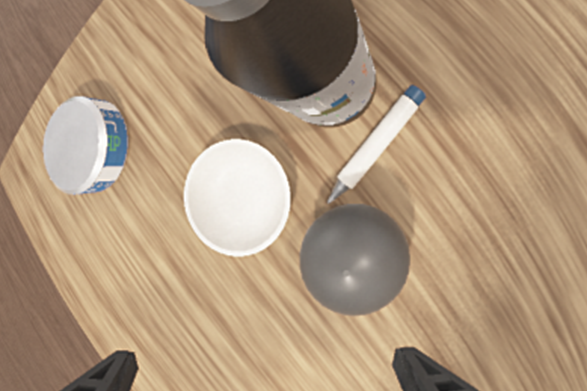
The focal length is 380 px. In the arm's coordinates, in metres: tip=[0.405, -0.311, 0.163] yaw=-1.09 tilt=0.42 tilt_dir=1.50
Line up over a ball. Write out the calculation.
Ball: at (355, 260)
Going straight down, the gripper lands at: (329, 279)
Error right in the picture: about 0.013 m
Error up in the picture: about 0.011 m
Picture right, in the arm's axes = (cos(yaw), sin(yaw)) = (cos(-1.09), sin(-1.09)) = (0.462, -0.887)
Picture up, in the arm's axes = (-sin(yaw), cos(yaw)) = (0.887, 0.462)
Move = error right * picture right + error up * picture up = 0.013 * (0.462, -0.887) + 0.011 * (0.887, 0.462) = (0.016, -0.006) m
Target = tip + move = (0.405, -0.311) + (0.016, -0.006) = (0.421, -0.317) m
Distance to move = sqrt(0.016^2 + (-0.006)^2) = 0.017 m
Lined up to begin with (within 0.02 m)? 0.017 < 0.02, so yes
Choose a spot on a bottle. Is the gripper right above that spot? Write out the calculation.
Bottle: at (279, 29)
Going straight down, the gripper lands at: (329, 279)
Error right in the picture: about -0.002 m
Error up in the picture: about 0.104 m
Picture right, in the arm's axes = (cos(yaw), sin(yaw)) = (cos(-1.09), sin(-1.09)) = (0.462, -0.887)
Picture up, in the arm's axes = (-sin(yaw), cos(yaw)) = (0.887, 0.462)
Move = error right * picture right + error up * picture up = -0.002 * (0.462, -0.887) + 0.104 * (0.887, 0.462) = (0.091, 0.050) m
Target = tip + move = (0.405, -0.311) + (0.091, 0.050) = (0.496, -0.261) m
Distance to move = sqrt(0.091^2 + 0.050^2) = 0.104 m
Lined up (within 0.02 m)? 0.104 >= 0.02, so no
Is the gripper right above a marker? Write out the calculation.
Marker: at (378, 141)
Going straight down, the gripper lands at: (329, 279)
Error right in the picture: about 0.021 m
Error up in the picture: about 0.076 m
Picture right, in the arm's axes = (cos(yaw), sin(yaw)) = (cos(-1.09), sin(-1.09)) = (0.462, -0.887)
Picture up, in the arm's axes = (-sin(yaw), cos(yaw)) = (0.887, 0.462)
Move = error right * picture right + error up * picture up = 0.021 * (0.462, -0.887) + 0.076 * (0.887, 0.462) = (0.077, 0.016) m
Target = tip + move = (0.405, -0.311) + (0.077, 0.016) = (0.482, -0.295) m
Distance to move = sqrt(0.077^2 + 0.016^2) = 0.079 m
Lined up (within 0.02 m)? 0.079 >= 0.02, so no
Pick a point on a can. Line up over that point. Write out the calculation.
Can: at (85, 145)
Going straight down, the gripper lands at: (329, 279)
Error right in the picture: about -0.202 m
Error up in the picture: about 0.085 m
Picture right, in the arm's axes = (cos(yaw), sin(yaw)) = (cos(-1.09), sin(-1.09)) = (0.462, -0.887)
Picture up, in the arm's axes = (-sin(yaw), cos(yaw)) = (0.887, 0.462)
Move = error right * picture right + error up * picture up = -0.202 * (0.462, -0.887) + 0.085 * (0.887, 0.462) = (-0.018, 0.218) m
Target = tip + move = (0.405, -0.311) + (-0.018, 0.218) = (0.387, -0.093) m
Distance to move = sqrt((-0.018)^2 + 0.218^2) = 0.219 m
Lined up to begin with (within 0.02 m)? 0.219 >= 0.02, so no
